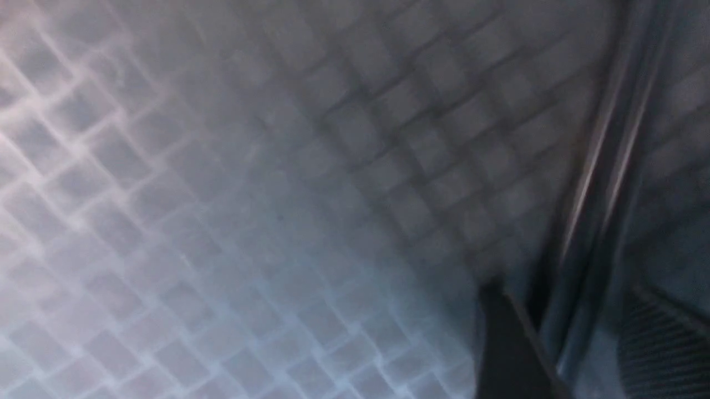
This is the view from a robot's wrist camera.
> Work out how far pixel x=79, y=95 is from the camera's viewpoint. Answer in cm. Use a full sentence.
From the viewpoint of this photo, pixel x=79, y=95 is 9.0 centimeters away.
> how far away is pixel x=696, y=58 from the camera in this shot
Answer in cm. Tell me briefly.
The depth of pixel x=696, y=58 is 10.0 centimeters.
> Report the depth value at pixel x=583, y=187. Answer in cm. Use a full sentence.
The distance between the camera and pixel x=583, y=187 comes out to 10.7 centimeters.
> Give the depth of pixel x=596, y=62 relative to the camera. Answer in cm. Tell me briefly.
The camera sees pixel x=596, y=62 at a depth of 9.7 centimeters.
